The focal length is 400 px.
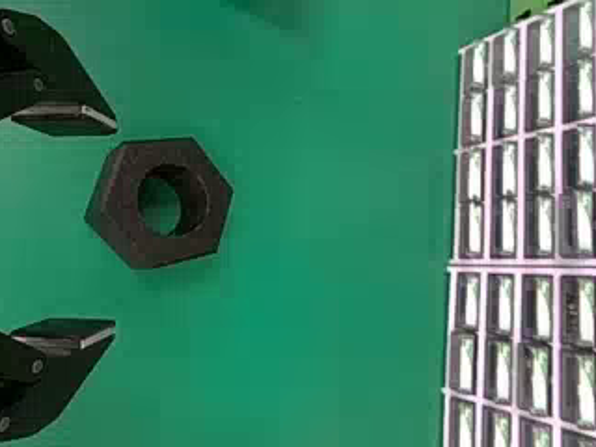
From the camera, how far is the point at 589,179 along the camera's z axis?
17.38 inches

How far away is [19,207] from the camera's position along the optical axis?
0.262m

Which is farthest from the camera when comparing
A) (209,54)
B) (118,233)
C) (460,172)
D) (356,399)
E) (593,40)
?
(460,172)

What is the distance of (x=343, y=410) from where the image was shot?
0.425m

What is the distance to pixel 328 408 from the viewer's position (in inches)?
16.26

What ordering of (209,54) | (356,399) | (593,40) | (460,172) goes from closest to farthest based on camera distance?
(209,54), (356,399), (593,40), (460,172)

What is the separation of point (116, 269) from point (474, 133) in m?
0.490

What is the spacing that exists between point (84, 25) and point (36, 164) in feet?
0.369

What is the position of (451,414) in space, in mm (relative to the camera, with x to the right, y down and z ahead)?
(196, 244, 513)

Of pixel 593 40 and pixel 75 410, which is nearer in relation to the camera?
pixel 75 410

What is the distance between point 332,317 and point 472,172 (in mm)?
293

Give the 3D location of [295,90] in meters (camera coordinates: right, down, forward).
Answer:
(-0.003, -0.137, 0.414)

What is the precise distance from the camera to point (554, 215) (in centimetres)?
46.6

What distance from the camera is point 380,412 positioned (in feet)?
1.505

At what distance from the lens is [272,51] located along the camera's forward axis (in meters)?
0.400

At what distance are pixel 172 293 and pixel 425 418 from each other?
374 mm

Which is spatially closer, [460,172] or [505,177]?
[505,177]

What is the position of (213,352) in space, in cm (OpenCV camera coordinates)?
(-7.2, 11.0, 33.9)

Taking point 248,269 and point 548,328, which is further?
point 548,328

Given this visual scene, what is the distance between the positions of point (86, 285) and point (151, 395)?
0.099m

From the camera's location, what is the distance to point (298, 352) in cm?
39.5

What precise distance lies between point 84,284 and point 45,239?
0.133 ft

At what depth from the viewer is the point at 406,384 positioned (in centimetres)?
49.1
